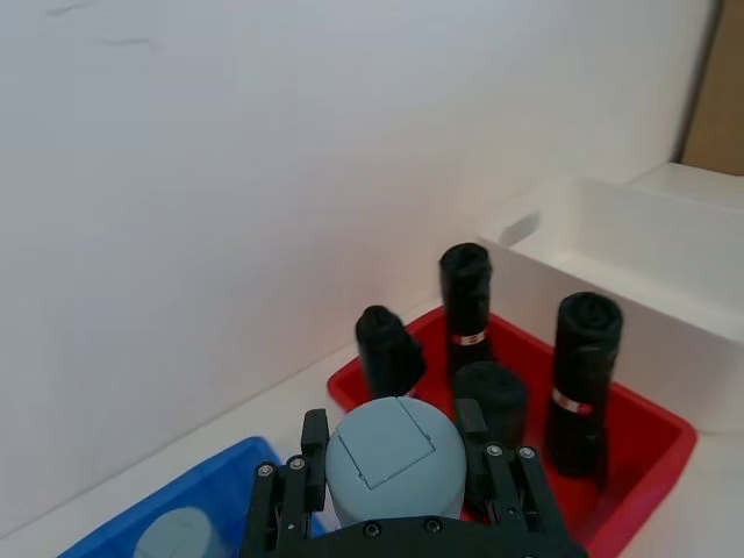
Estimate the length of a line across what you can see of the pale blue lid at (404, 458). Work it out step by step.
Real span ≈ 5.0 cm
Edges: (326, 464), (464, 454)
Span in the image = √((464 - 326)² + (464 - 454)²) = 138 px
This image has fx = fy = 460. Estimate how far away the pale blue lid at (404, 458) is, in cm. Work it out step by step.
Depth = focal length × real span / span in the image = 460 × 5.0 / 138 = 16.7 cm
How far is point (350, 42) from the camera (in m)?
0.407
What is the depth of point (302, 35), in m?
0.380
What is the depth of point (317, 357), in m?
0.536
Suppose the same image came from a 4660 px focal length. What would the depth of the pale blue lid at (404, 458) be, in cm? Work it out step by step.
Depth = focal length × real span / span in the image = 4660 × 5.0 / 138 = 168.8 cm
